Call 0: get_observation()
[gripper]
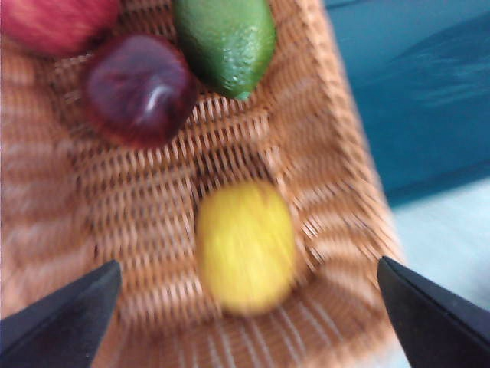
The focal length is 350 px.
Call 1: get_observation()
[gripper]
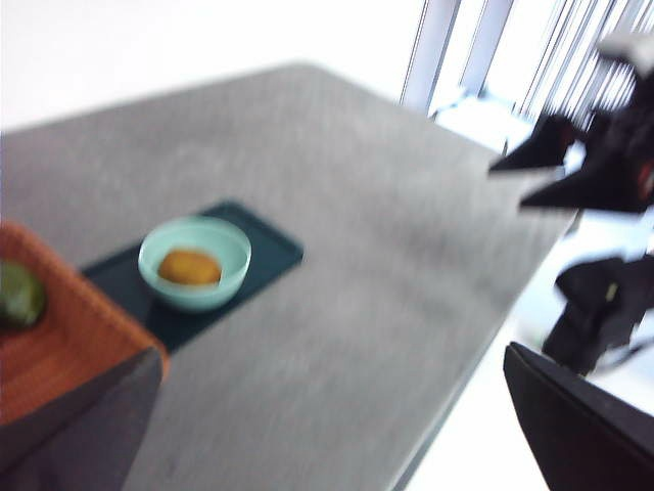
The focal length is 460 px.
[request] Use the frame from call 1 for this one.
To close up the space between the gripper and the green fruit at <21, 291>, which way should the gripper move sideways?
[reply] Left.
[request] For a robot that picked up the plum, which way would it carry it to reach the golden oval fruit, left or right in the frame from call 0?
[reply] Right.
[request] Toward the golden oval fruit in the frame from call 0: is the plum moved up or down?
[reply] Down.
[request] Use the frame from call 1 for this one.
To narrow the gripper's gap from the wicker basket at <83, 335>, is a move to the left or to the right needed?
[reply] Left.
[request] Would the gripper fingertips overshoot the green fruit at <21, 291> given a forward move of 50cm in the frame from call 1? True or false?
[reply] True.
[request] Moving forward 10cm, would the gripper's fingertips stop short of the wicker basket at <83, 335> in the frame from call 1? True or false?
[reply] True.
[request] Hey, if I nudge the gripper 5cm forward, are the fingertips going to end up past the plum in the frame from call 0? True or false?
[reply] False.
